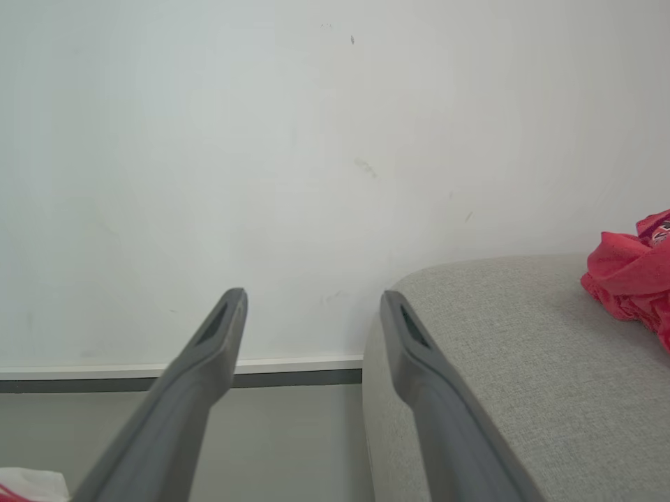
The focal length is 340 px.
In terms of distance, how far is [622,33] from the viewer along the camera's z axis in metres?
0.457

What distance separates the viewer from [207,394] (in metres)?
0.079

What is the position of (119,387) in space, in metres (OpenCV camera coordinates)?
(-0.459, 0.289, 0.667)

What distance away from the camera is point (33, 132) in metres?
0.465

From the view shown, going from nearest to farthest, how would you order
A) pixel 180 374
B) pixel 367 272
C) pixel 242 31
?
pixel 180 374 < pixel 242 31 < pixel 367 272

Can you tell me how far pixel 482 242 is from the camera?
1.891 ft

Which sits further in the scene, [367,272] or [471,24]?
[367,272]

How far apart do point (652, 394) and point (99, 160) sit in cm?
66.2

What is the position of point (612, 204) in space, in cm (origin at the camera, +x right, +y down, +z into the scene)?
(44.4, -7.5, 55.6)

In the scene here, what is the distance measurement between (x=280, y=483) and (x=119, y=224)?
491mm

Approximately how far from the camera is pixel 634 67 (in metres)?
0.475

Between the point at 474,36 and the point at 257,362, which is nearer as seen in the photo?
the point at 474,36

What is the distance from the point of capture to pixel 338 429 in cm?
59.4

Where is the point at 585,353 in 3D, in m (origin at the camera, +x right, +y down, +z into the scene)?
(0.190, 0.078, 0.255)

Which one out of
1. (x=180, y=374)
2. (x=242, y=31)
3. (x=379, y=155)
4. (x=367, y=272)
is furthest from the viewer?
(x=367, y=272)

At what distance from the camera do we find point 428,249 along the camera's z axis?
0.577m

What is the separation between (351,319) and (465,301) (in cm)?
31.1

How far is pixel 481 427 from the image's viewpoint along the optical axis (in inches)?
2.43

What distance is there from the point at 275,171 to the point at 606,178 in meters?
0.509

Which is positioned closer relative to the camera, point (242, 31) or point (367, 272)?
point (242, 31)

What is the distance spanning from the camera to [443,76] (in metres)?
0.470

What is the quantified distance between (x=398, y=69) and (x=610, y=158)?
13.85 inches

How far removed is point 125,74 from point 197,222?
217 millimetres
